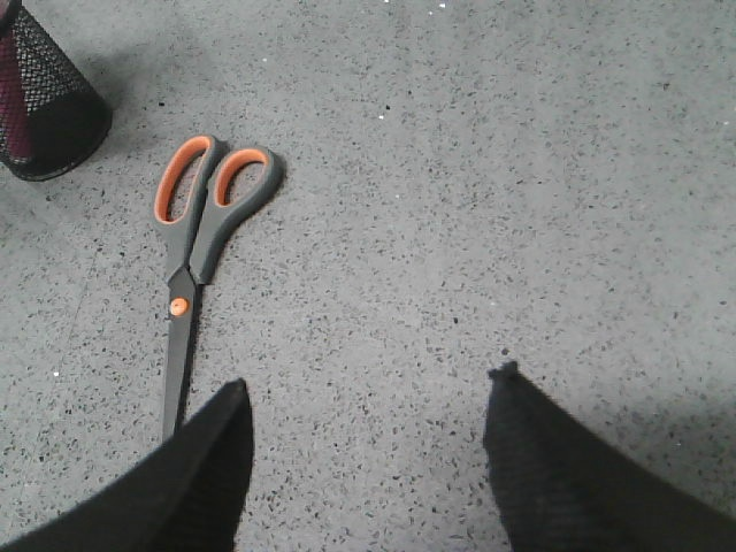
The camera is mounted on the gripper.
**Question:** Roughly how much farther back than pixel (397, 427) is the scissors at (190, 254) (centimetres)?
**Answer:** 7.0

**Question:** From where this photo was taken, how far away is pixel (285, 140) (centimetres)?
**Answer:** 36.3

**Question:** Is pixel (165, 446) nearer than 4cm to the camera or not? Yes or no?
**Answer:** No

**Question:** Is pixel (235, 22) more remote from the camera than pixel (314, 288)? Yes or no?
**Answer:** Yes

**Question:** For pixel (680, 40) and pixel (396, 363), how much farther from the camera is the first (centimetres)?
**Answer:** 5.9

